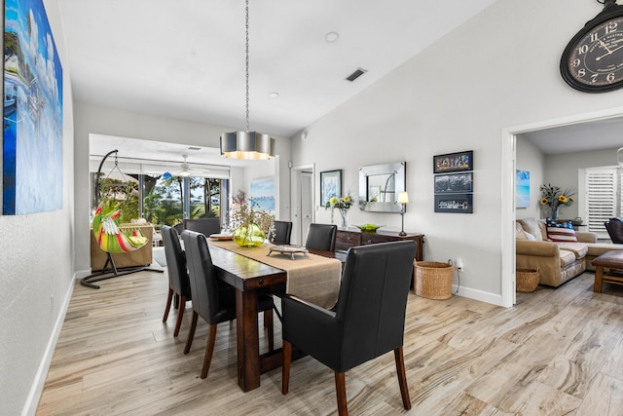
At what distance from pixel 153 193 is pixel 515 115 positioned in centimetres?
865

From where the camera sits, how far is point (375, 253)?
4.93ft

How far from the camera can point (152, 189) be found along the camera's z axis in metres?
8.68

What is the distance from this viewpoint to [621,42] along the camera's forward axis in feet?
8.70

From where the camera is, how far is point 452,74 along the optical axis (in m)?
3.88

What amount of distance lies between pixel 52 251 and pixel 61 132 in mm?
1095

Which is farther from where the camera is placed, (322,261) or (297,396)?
(322,261)

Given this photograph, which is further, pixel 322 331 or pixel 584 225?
pixel 584 225

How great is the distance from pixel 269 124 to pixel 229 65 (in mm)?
2107

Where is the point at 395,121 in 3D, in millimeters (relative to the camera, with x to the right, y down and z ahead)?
(1270, -1306, 4594)

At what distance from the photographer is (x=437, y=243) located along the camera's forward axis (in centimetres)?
412

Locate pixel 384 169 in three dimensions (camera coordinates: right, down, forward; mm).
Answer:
(1138, -603, 4715)

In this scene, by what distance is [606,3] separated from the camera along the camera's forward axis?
2729 millimetres

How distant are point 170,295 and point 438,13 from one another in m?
4.22

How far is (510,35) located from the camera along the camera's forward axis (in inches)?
132

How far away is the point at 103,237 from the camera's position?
4.41 m

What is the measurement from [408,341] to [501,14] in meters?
3.66

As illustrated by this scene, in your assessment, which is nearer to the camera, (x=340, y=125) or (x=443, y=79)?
(x=443, y=79)

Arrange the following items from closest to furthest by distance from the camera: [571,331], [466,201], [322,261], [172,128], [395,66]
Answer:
[322,261]
[571,331]
[466,201]
[395,66]
[172,128]

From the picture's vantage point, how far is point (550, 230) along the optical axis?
551 cm

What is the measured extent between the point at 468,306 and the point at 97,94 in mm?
5640

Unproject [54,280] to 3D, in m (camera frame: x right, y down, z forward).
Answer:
(-2.06, 0.58, 2.45)

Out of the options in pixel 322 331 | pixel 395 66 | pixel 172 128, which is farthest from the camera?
pixel 172 128
